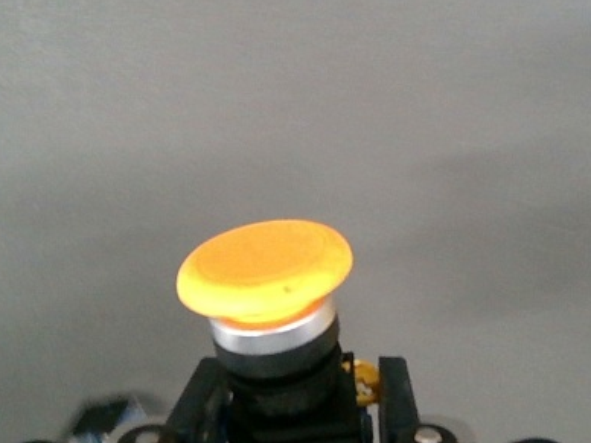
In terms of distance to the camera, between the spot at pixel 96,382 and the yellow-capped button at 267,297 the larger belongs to the spot at pixel 96,382.
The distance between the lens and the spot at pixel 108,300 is thirty-one centimetres.
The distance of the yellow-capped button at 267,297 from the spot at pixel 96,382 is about twenty-three centimetres.
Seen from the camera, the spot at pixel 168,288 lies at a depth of thirty centimetres.
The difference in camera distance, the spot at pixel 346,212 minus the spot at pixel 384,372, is thirteen centimetres.
